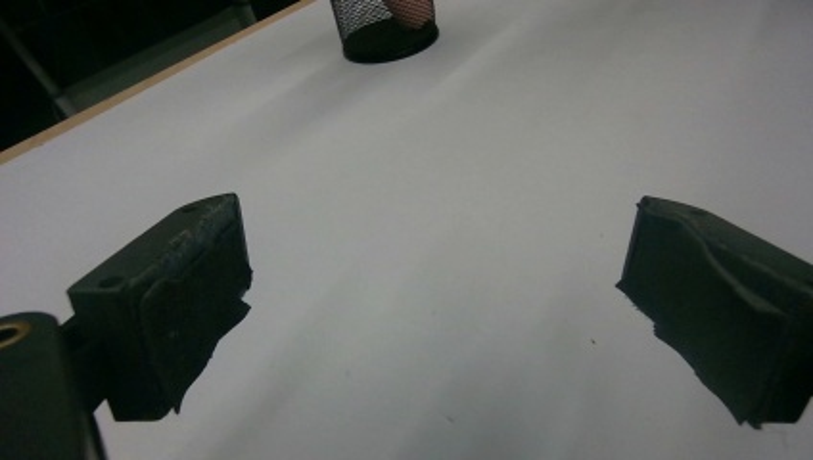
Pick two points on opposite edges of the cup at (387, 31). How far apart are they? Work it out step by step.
Physical span ≈ 8.2 cm
Endpoints: (338, 31), (438, 31)
Span in the image = 438 − 338 = 100 px
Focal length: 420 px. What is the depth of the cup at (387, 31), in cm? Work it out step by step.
Depth = focal length × physical span ÷ span in the image = 420 × 8.2 ÷ 100 = 34.4 cm
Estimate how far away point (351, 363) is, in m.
0.15
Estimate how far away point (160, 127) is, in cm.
32.5
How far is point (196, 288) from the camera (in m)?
0.08
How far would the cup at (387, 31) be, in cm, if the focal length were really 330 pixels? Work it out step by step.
Depth = focal length × physical span ÷ span in the image = 330 × 8.2 ÷ 100 = 27.1 cm
